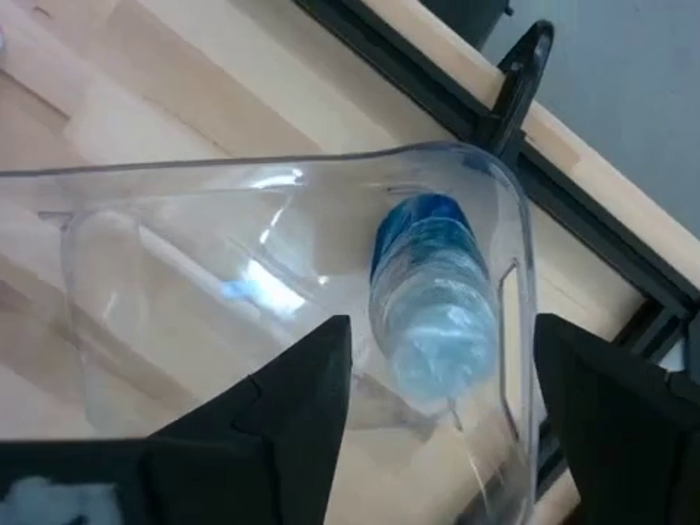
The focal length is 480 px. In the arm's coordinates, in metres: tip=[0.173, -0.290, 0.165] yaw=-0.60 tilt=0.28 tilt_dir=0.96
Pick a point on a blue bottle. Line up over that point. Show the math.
Blue bottle: at (433, 298)
Spot straight below the gripper: (454, 338)
Offset right in the picture ≈ -0.005 m
Offset up in the picture ≈ 0.009 m
Picture right, in the arm's axes = (cos(yaw), sin(yaw)) = (cos(-0.60), sin(-0.60)) = (0.825, -0.565)
Picture up, in the arm's axes = (-sin(yaw), cos(yaw)) = (0.565, 0.825)
Move = offset right * picture right + offset up * picture up = -0.005 * (0.825, -0.565) + 0.009 * (0.565, 0.825) = (0.001, 0.010) m
Target = tip + move = (0.173, -0.290) + (0.001, 0.010) = (0.174, -0.280) m
Distance to move = sqrt(0.001^2 + 0.010^2) = 0.010 m
Lined up to begin with (within 0.02 m)? 0.010 < 0.02, so yes
